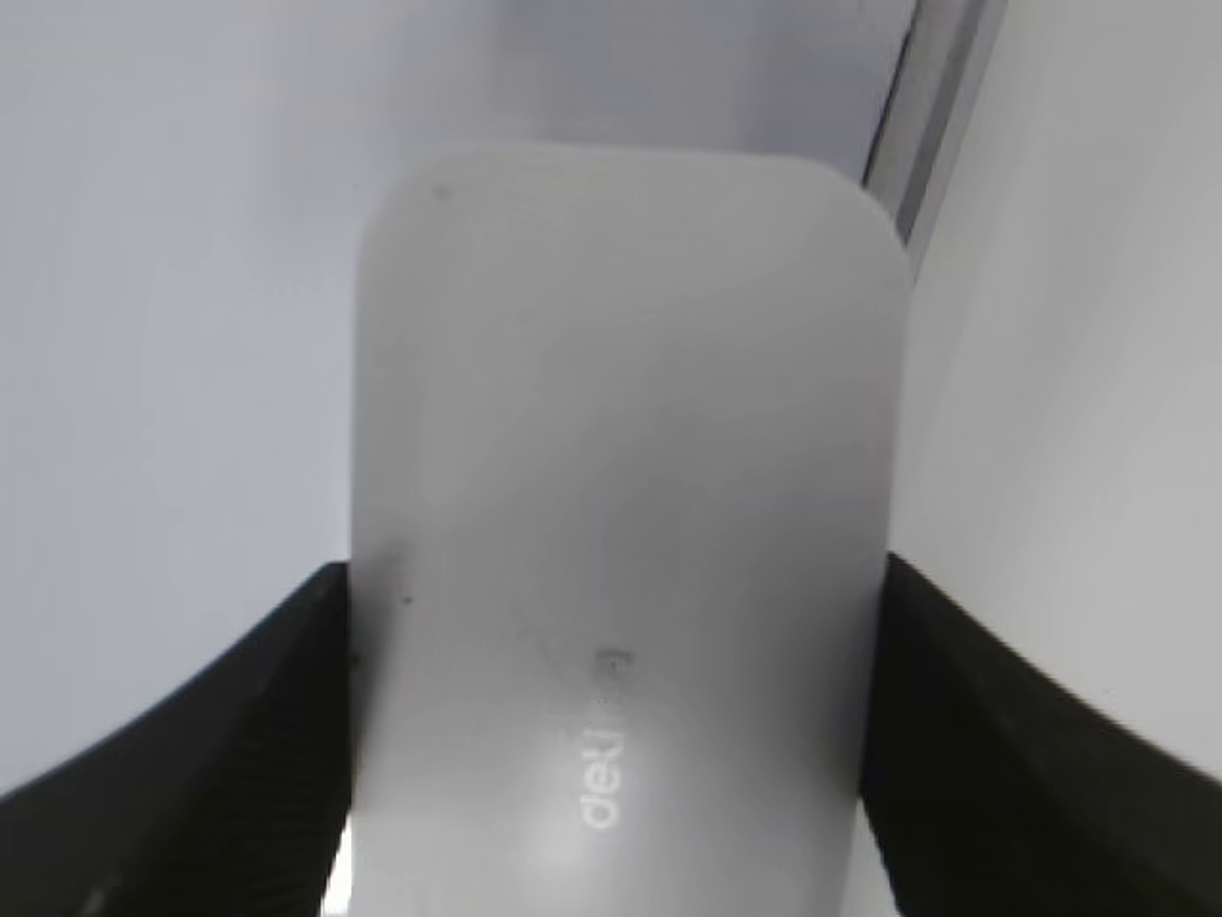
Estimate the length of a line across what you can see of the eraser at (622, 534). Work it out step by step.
Real span: about 5.9 cm
Edges: (354, 528), (885, 540)
Span in the image = sqrt((885 - 354)^2 + (540 - 528)^2) = 531 px
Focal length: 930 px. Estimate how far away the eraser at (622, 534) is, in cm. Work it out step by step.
Depth = focal length * real span / span in the image = 930 * 5.9 / 531 = 10.3 cm
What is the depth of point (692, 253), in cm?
9.9
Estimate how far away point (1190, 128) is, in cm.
21.0
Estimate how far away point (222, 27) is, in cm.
18.7
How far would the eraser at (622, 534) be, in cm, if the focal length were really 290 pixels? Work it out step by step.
Depth = focal length * real span / span in the image = 290 * 5.9 / 531 = 3.2 cm
